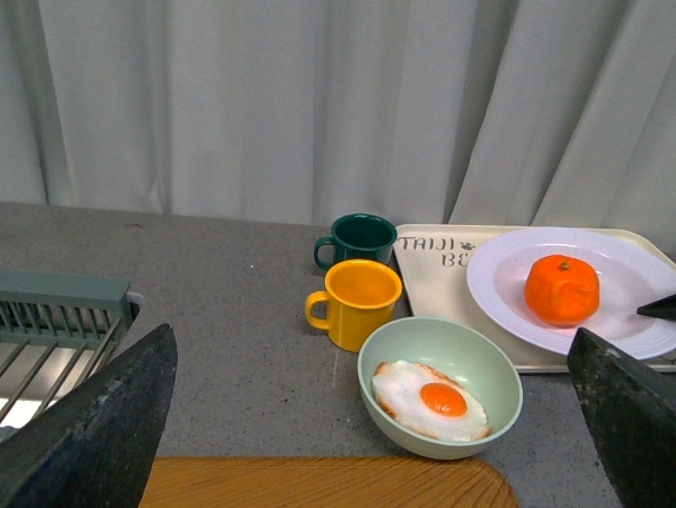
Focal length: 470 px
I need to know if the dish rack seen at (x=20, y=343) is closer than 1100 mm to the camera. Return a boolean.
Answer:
True
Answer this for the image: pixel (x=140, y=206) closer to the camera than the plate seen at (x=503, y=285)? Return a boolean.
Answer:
False
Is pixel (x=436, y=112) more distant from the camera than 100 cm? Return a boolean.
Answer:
False
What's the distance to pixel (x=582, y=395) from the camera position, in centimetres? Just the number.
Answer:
9.6
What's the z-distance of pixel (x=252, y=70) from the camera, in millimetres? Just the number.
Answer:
567
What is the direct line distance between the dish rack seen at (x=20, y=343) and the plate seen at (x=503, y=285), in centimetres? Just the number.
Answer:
57.2
